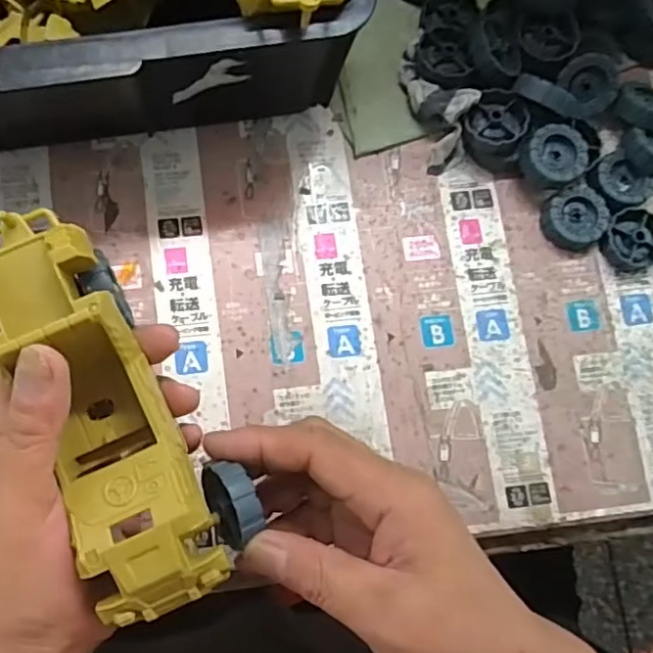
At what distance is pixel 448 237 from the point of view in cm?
41.5

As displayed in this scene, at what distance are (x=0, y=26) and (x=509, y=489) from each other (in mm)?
399

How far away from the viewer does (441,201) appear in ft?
1.379

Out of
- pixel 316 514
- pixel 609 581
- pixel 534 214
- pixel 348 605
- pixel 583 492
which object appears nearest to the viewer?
pixel 348 605

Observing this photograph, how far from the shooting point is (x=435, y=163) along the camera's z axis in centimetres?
41.9

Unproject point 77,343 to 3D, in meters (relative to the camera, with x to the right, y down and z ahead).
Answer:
(-0.110, 0.008, 0.257)

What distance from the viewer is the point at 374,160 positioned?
16.43 inches

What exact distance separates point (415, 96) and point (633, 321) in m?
0.200

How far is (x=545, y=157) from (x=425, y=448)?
198 mm

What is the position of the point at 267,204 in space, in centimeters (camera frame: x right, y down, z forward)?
(-4.0, -7.8, 39.9)

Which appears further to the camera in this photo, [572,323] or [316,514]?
[572,323]

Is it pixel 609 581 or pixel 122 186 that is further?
pixel 609 581

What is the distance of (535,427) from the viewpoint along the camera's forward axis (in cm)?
39.3

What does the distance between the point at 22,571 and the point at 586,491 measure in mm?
323

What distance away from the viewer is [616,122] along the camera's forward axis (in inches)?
17.42

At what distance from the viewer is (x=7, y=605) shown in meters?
0.211

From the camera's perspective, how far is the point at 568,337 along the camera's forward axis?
41.2 cm

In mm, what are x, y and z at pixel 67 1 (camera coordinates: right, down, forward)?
(-148, -183, 340)

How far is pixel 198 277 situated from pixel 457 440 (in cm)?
18.9

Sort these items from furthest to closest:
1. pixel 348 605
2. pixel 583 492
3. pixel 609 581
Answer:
pixel 609 581, pixel 583 492, pixel 348 605

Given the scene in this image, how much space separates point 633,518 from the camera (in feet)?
1.316

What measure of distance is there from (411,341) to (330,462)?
0.512 ft
